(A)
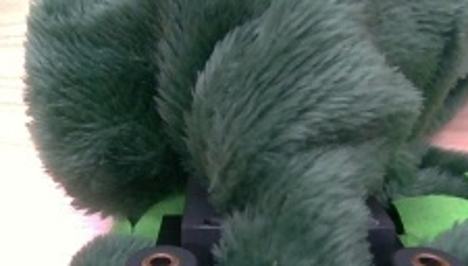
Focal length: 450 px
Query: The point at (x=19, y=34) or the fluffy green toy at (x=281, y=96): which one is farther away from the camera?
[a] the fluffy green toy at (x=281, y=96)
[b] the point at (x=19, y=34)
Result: b
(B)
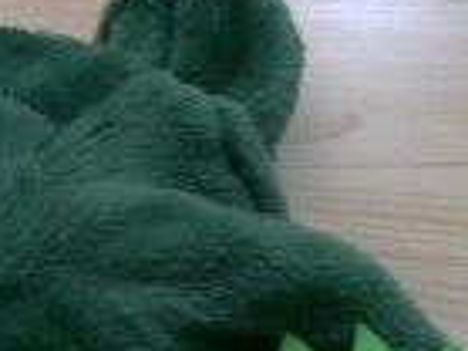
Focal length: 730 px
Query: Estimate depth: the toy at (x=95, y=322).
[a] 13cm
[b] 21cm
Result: a
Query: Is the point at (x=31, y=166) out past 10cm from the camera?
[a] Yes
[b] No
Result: a
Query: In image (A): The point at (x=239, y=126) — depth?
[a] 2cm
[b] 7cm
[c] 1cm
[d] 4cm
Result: b
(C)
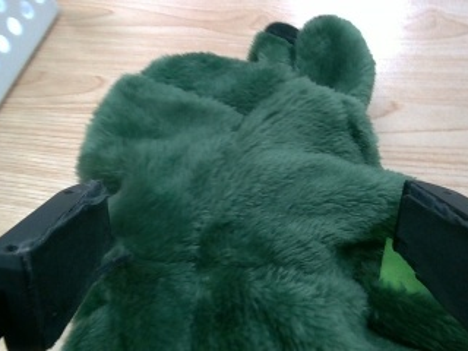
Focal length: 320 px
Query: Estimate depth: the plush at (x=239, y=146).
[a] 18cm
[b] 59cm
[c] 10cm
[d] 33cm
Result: c
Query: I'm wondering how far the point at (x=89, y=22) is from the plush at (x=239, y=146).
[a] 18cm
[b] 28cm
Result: a
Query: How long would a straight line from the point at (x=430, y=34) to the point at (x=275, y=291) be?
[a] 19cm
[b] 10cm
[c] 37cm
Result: a
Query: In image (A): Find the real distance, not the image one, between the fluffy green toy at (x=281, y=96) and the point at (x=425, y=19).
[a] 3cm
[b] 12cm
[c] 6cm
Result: a
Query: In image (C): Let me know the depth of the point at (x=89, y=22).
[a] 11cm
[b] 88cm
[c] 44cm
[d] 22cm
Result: d
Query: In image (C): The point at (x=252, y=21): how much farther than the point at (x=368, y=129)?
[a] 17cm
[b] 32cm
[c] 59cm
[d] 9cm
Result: d
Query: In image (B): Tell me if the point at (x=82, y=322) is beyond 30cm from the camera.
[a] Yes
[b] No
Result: b
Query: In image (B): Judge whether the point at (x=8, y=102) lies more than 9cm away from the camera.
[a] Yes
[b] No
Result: a
